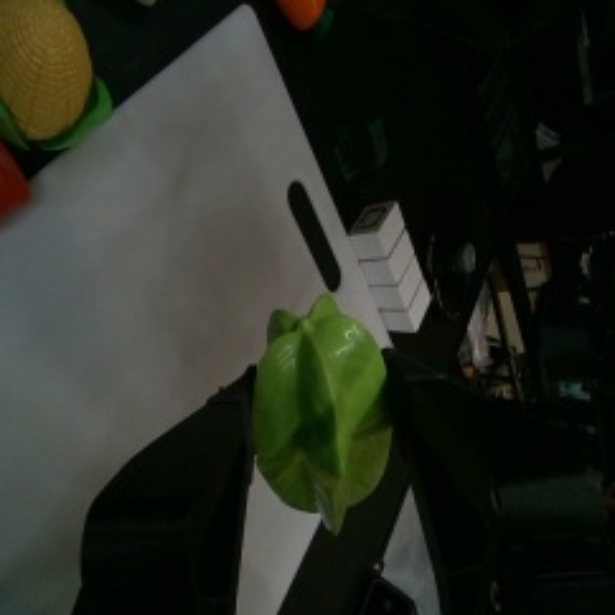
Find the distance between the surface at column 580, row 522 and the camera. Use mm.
71
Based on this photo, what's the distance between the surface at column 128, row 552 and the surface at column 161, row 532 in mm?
6
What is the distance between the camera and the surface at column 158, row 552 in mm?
69
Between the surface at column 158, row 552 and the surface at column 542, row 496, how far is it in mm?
69
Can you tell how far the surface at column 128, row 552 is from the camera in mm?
69
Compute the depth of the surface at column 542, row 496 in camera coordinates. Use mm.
71
